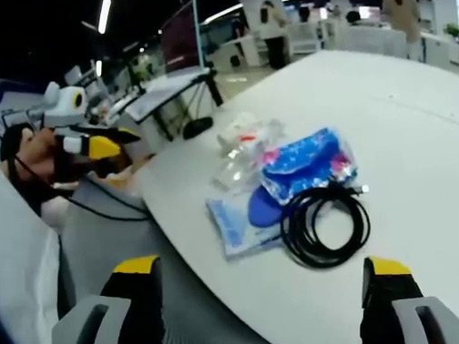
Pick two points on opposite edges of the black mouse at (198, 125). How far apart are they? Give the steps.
Actual size ~ 9.6 cm
Edges: (182, 134), (212, 119)
Apparent size = sqrt((212 - 182)**2 + (134 - 119)**2) = 34 px
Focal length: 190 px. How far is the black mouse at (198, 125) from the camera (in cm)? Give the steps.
Depth = focal length * actual size / apparent size = 190 * 9.6 / 34 = 53.6 cm
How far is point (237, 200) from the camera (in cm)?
29.9
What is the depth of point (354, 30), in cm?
79.7
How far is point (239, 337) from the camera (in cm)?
16.3
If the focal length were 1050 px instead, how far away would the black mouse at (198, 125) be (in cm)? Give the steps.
Depth = focal length * actual size / apparent size = 1050 * 9.6 / 34 = 296.5 cm
